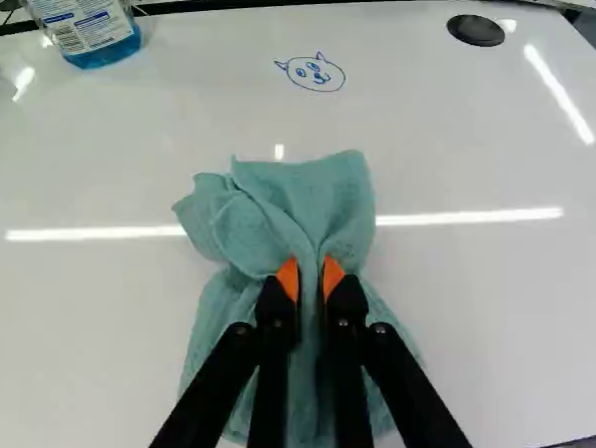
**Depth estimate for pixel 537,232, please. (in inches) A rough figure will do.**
9

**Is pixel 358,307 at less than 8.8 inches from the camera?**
yes

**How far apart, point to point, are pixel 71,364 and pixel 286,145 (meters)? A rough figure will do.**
0.28

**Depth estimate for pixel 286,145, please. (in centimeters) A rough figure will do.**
28

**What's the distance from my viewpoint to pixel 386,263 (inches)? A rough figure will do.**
8

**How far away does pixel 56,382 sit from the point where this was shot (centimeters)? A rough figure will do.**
19

